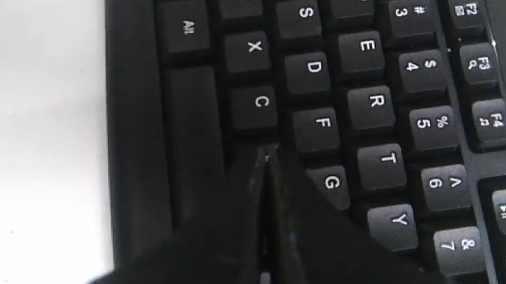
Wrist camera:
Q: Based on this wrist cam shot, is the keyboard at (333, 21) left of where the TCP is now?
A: no
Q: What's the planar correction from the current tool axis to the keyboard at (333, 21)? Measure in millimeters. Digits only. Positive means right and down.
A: (24, -40)
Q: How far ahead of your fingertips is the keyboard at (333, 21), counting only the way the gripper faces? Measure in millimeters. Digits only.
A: 46
